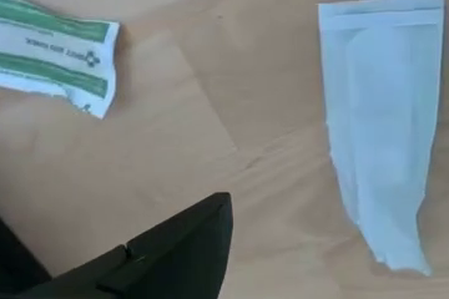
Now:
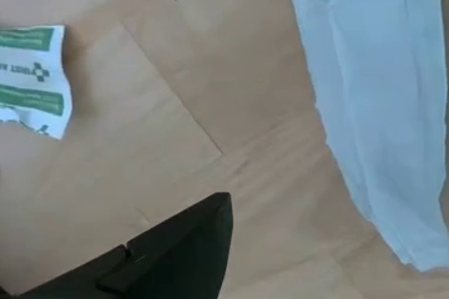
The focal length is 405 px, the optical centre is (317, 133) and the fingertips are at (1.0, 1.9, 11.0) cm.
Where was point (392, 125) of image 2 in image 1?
[386, 146]
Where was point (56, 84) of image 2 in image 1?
[104, 71]
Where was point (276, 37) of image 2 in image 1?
[300, 62]
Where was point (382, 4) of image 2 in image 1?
[393, 48]
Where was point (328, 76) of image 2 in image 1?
[341, 99]
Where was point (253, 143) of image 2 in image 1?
[266, 145]
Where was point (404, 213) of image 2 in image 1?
[386, 220]
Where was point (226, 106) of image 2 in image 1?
[248, 110]
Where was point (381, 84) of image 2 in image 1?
[382, 111]
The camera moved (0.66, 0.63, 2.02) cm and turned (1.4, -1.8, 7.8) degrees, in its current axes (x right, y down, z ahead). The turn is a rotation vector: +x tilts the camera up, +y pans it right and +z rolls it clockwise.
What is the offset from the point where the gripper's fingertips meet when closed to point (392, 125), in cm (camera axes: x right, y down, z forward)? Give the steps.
Match in image 1: (386, 146)
Lens distortion: small
Corrected for the turn = (386, 146) rotated by (-1.4, 1.8, -7.8) degrees = (401, 146)
Disparity in y = 146 - 125 = 21 px
Pixels from centre = 146 - 133 = 13 px
Depth = (focal length * move down - pixels from centre * move ahead) / disparity = (405 * 0.63 - 13 * 2.02) / 21 = (255.15 - 26.26) / 21 = 228.89 / 21 = 10.9 cm
Right of the camera = (x - centre x) * depth / focal length = (392 - 317) * 10.9 / 405 = 2.0 cm
Down from the camera = (y - centre y) * depth / focal length = (125 - 133) * 10.9 / 405 = -0.2 cm
From the fingertips = (right, down, depth) - fingertips = (2.0, -0.2, 10.9) - (1.0, 1.9, 11.0) = (1.0, -2.1, -0.1) cm
Would the fingertips close on that exact spot? no
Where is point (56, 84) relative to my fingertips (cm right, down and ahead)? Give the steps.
Match in image 1: (104, 71)
Lens distortion: small
Corrected for the turn = (104, 71) rotated by (-1.4, 1.8, -7.8) degrees = (115, 110)
Disparity in x = 115 - 56 = 59 px
Pixels from centre = 115 - 317 = -202 px
Depth = (focal length * move right - pixels from centre * move ahead) / disparity = (405 * 0.66 - (-202) * 2.02) / 59 = (267.3 - (-408.04)) / 59 = 675.34 / 59 = 11.4 cm
Right of the camera = (x - centre x) * depth / focal length = (56 - 317) * 11.4 / 405 = -7.3 cm
Down from the camera = (y - centre y) * depth / focal length = (84 - 133) * 11.4 / 405 = -1.4 cm
From the fingertips = (right, down, depth) - fingertips = (-7.3, -1.4, 11.4) - (1.0, 1.9, 11.0) = (-8.3, -3.3, 0.4) cm
Would the fingertips close on that exact spot? no
